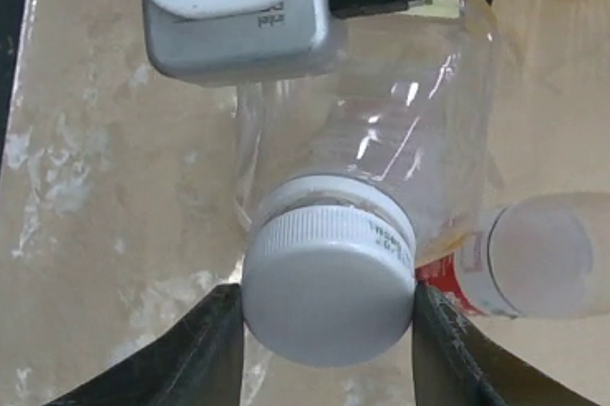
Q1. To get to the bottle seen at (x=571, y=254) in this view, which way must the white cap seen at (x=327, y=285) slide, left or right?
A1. right

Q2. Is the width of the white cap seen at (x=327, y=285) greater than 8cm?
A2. No

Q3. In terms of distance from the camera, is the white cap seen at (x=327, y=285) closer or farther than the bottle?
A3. closer

